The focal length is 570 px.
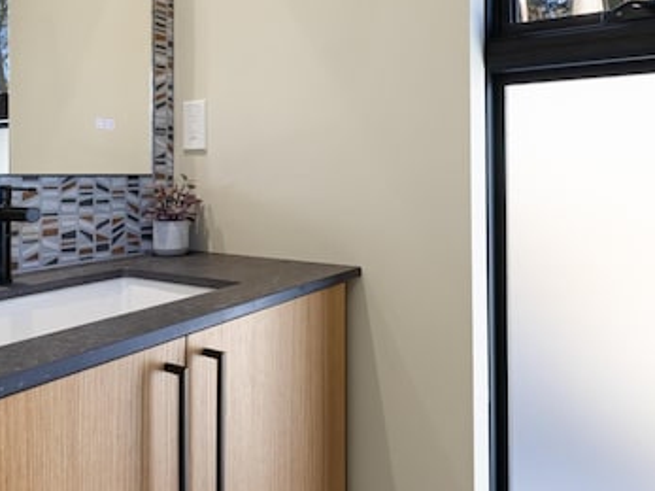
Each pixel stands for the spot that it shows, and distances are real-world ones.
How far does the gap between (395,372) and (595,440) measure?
0.44 m

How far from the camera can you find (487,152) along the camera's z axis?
1237mm

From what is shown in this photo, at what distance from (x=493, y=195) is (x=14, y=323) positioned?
1006 mm

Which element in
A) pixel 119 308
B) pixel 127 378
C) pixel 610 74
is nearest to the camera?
pixel 127 378

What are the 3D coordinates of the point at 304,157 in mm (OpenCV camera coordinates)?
(-53, -214, 1345)

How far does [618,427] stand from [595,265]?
34 centimetres

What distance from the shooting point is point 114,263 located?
4.61ft

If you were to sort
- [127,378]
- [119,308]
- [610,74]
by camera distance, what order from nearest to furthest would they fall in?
[127,378]
[610,74]
[119,308]

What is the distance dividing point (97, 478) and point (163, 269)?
23.6 inches

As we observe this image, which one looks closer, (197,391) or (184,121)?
(197,391)

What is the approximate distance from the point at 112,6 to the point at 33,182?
20.1 inches

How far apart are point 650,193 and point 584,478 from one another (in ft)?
2.04

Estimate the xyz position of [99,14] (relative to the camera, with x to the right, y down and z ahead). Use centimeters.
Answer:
(-58, -59, 141)

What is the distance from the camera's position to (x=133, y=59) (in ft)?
4.85

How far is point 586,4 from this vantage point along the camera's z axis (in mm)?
1125

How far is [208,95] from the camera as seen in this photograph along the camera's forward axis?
1489 mm

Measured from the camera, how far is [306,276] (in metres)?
1.18

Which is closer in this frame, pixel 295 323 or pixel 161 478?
pixel 161 478

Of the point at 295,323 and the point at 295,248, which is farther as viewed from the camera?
the point at 295,248

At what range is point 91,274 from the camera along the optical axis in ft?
4.17

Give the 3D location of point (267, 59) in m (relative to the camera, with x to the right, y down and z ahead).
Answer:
(-0.15, -0.46, 1.37)

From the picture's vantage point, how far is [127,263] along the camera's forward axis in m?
1.40

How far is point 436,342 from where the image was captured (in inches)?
48.0
